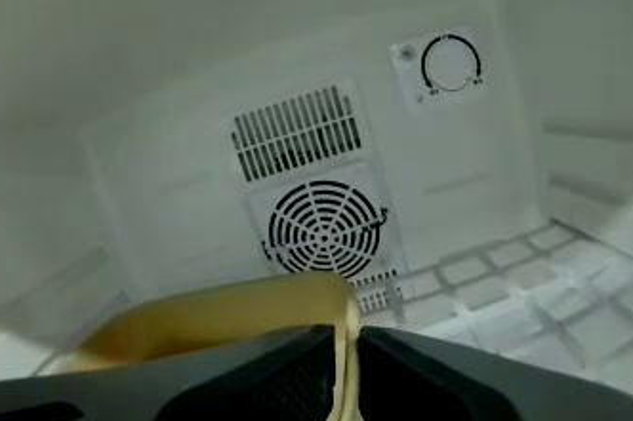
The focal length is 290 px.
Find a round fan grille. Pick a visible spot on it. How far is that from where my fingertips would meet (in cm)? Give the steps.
Where the fingertips would meet: at (326, 325), depth ≈ 10.7 cm
Round fan grille: at (323, 227), depth ≈ 21.4 cm
Forward = object depth - fingertip depth = 21.4 - 10.7 = 10.7 cm
Right of the fingertips ≈ -0.9 cm
Down from the fingertips ≈ -2.5 cm
Straight-line distance = sqrt(forward^2 + right^2 + down^2) = sqrt(10.7^2 + (-0.9)^2 + (-2.5)^2) = 11.0 cm
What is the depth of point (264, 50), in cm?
18.9
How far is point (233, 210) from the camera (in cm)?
21.3
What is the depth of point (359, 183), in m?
0.21
